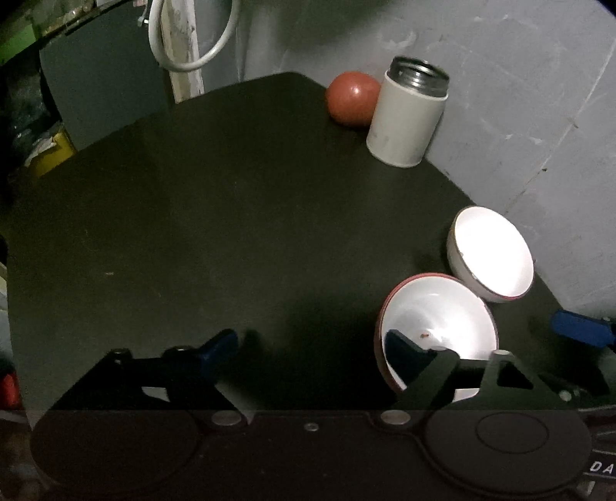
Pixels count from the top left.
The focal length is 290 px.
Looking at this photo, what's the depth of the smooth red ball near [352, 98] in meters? Maybe 0.267 meters.
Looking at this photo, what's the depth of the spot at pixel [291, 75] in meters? Maybe 0.383 meters.
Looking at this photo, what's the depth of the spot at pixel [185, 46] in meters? Maybe 0.428 meters.
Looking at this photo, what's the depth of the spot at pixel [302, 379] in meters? Maybe 0.173 meters.
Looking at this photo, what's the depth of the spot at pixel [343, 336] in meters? Maybe 0.190 meters.
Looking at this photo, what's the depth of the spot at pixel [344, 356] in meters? Maybe 0.183 meters.
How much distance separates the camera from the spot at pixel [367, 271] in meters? I'd estimate 0.218 meters.
